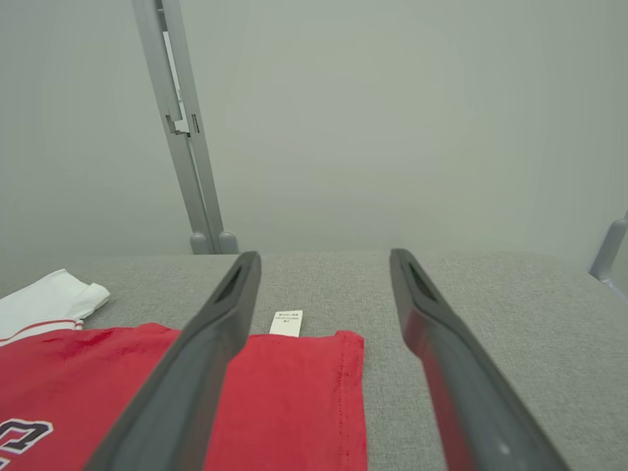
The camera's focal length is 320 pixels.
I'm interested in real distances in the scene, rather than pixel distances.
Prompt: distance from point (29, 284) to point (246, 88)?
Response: roughly 0.458 meters

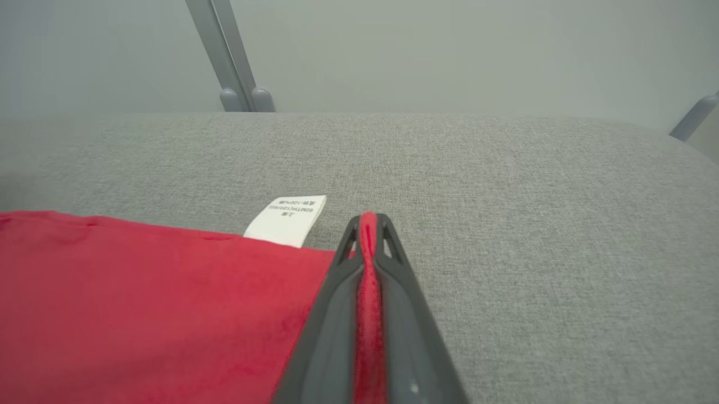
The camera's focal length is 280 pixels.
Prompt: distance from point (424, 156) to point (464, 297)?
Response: roughly 0.113 meters

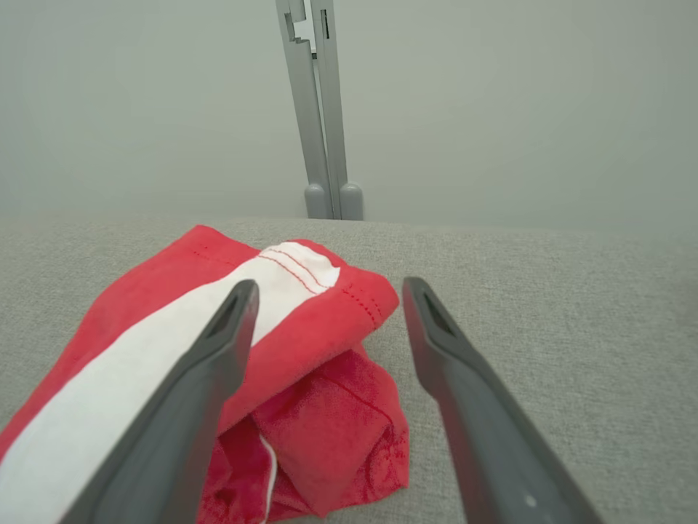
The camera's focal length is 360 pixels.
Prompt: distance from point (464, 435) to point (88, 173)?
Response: roughly 0.900 meters

